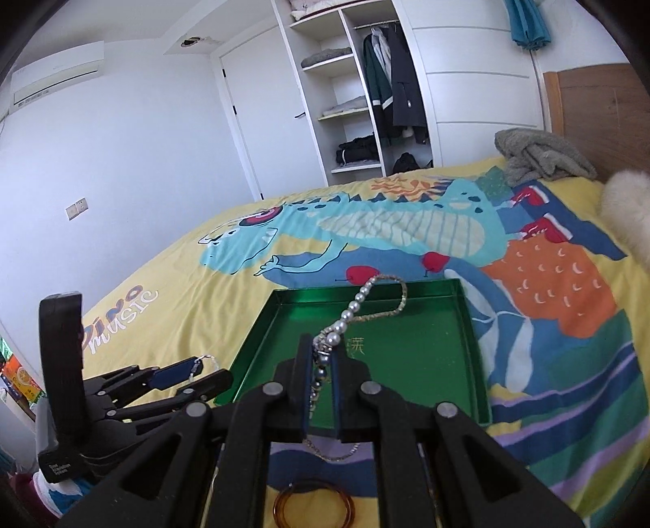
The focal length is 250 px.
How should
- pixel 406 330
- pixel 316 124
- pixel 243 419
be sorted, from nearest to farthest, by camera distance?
pixel 243 419 → pixel 406 330 → pixel 316 124

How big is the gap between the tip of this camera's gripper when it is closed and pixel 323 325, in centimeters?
23.7

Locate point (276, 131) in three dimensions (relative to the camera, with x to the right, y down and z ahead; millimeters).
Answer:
(-421, -1317, 2029)

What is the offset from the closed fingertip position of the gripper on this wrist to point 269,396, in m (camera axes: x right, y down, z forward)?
(-0.018, 0.003, -0.057)

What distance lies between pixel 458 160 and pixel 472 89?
17.55 inches

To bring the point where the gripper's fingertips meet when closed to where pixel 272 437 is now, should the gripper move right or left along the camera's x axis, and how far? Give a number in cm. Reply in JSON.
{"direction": "left", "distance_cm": 1.7}

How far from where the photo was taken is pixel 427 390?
0.235 meters

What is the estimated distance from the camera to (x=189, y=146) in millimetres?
1790

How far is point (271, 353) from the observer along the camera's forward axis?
34.1 centimetres

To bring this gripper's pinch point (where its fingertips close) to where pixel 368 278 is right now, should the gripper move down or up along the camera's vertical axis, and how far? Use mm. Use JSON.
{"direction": "up", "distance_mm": 28}

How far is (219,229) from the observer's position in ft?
3.241

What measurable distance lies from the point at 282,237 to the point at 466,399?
603 millimetres

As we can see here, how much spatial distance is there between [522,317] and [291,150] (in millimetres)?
2268

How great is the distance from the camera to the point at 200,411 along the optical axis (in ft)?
0.202

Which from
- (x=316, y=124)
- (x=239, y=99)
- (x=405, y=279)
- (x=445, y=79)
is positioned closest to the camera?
(x=405, y=279)

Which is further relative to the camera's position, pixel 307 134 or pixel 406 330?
pixel 307 134

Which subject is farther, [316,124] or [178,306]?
[316,124]

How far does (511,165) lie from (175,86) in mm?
2522

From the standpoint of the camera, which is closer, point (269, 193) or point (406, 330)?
point (406, 330)

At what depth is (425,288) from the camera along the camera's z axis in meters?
0.344

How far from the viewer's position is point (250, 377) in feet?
1.017

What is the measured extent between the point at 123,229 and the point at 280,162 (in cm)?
153.9

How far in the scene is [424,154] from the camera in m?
1.454

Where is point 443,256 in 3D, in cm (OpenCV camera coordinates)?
(20.5, -2.8, 38.5)

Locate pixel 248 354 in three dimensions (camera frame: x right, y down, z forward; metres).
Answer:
(-0.103, 0.114, 0.327)

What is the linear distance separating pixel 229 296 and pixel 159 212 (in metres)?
1.674

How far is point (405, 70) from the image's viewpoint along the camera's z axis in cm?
98.3
